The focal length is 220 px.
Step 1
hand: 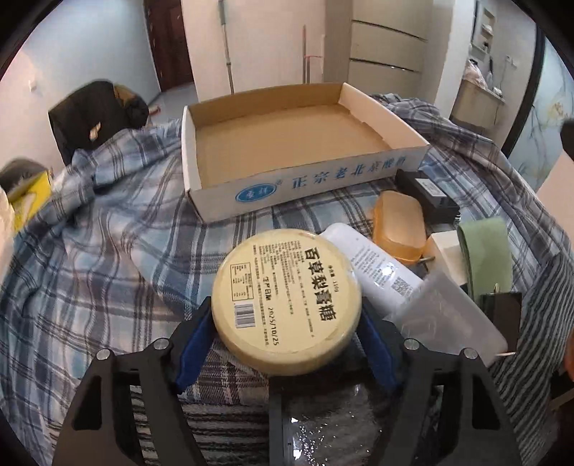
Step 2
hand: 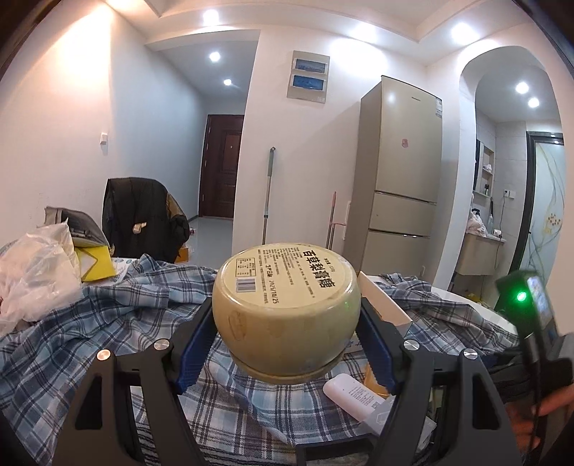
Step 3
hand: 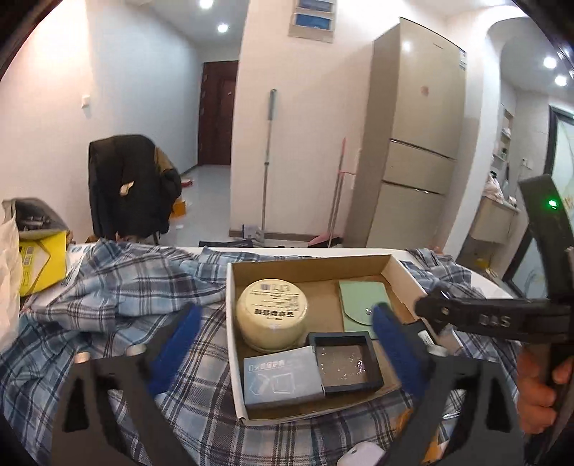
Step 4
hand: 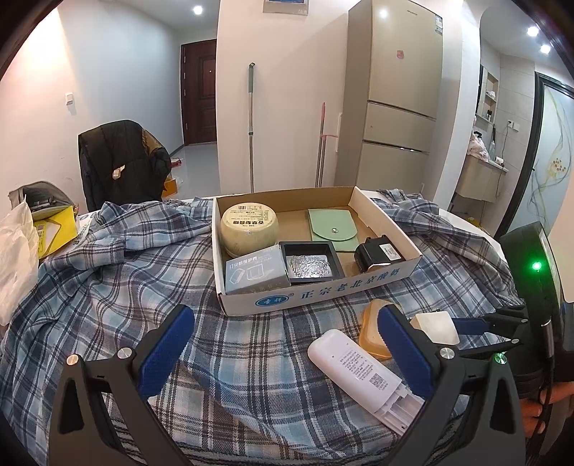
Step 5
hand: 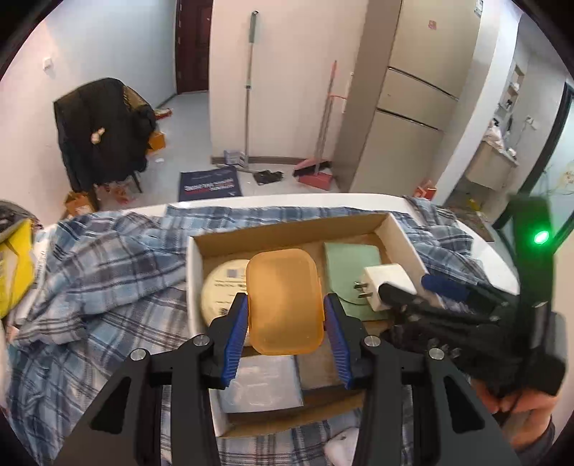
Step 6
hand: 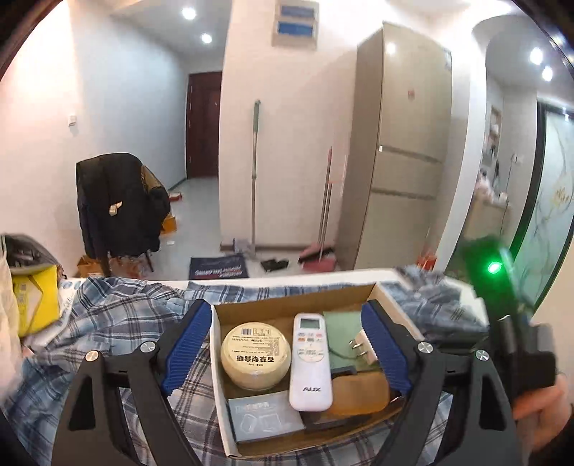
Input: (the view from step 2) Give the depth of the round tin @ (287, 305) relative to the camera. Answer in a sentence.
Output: In camera coordinates, the round tin @ (287, 305) has a depth of 7.9 cm.
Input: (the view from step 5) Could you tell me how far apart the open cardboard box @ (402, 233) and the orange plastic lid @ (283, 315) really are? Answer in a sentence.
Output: The distance of the open cardboard box @ (402, 233) from the orange plastic lid @ (283, 315) is about 19.6 cm.
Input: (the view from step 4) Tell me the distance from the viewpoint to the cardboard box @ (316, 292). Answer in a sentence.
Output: As far as I can tell, the cardboard box @ (316, 292) is 21.3 cm from the camera.
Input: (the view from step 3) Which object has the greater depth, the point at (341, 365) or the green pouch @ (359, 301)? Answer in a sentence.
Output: Of the point at (341, 365) and the green pouch @ (359, 301), the one farther from the camera is the green pouch @ (359, 301).
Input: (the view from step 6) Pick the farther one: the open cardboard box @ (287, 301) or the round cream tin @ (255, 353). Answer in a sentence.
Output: Of the open cardboard box @ (287, 301) and the round cream tin @ (255, 353), the more remote from the camera is the open cardboard box.
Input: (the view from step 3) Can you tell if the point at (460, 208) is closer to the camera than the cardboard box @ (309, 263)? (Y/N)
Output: N.
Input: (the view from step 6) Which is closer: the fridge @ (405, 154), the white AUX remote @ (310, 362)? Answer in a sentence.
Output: Looking at the fridge @ (405, 154) and the white AUX remote @ (310, 362), what sits nearer the lens is the white AUX remote.
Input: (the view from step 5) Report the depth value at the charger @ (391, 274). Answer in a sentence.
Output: The picture puts the charger @ (391, 274) at a depth of 22.4 cm.
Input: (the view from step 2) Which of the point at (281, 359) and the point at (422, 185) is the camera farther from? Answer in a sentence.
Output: Comparing the point at (281, 359) with the point at (422, 185), the object at greater depth is the point at (422, 185).
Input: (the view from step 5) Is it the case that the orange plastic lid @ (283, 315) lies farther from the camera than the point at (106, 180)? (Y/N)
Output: N.
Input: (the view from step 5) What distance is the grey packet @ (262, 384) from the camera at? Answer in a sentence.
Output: The distance from the camera to the grey packet @ (262, 384) is 14.0 cm.
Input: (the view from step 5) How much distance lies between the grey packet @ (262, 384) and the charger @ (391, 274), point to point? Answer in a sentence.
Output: Measured point to point, the grey packet @ (262, 384) and the charger @ (391, 274) are 17.4 cm apart.
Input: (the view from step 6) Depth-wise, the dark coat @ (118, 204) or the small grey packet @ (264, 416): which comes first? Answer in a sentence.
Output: Of the dark coat @ (118, 204) and the small grey packet @ (264, 416), the lower depth value goes to the small grey packet.
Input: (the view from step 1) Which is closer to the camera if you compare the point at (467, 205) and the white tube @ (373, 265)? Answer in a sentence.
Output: In the comparison between the point at (467, 205) and the white tube @ (373, 265), the closer to the camera is the white tube @ (373, 265).
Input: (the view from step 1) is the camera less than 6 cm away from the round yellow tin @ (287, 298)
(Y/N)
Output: N.
